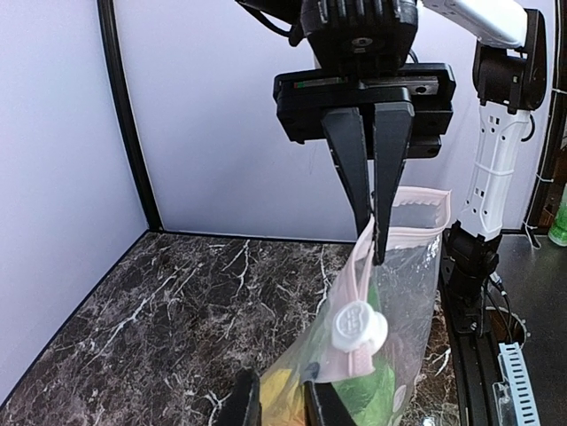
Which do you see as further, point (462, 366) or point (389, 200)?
point (462, 366)

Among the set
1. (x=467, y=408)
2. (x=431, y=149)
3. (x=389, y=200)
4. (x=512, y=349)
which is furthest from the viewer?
(x=512, y=349)

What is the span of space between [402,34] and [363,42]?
1.4 centimetres

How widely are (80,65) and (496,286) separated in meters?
0.972

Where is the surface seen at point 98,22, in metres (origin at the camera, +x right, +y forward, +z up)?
(-0.435, 0.554, 0.469)

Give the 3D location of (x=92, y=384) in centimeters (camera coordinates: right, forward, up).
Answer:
(-29.9, 37.9, -27.7)

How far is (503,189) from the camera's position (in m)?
0.338

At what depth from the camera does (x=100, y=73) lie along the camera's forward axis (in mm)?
597

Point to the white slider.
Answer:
[359, 325]

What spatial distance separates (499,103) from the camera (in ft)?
0.969

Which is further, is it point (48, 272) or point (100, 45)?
point (100, 45)

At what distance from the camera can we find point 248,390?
7.4cm

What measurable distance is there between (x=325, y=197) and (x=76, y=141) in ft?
1.910

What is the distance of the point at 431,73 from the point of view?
0.440 ft

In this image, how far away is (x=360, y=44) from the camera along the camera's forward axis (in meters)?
0.088

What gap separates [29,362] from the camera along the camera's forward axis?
1.341 ft

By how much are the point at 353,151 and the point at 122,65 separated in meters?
0.733

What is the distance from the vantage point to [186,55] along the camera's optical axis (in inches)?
23.45
